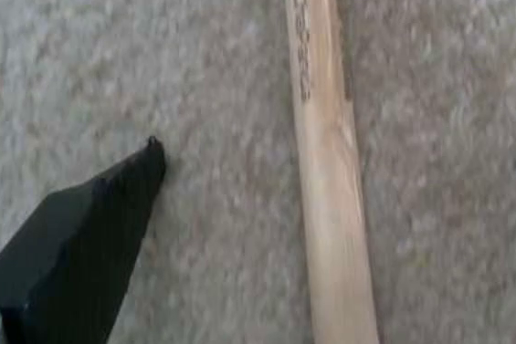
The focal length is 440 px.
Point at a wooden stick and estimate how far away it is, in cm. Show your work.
Location: (342, 302)
Edges: (297, 140), (355, 134)
Span in the image = √((355 − 297)² + (140 − 134)²) = 58 px
Actual span ≈ 1.5 cm
Distance = focal length × actual span / span in the image = 440 × 1.5 / 58 = 11.4 cm
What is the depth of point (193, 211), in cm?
11.8
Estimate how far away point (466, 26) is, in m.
0.13
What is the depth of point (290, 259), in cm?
11.7
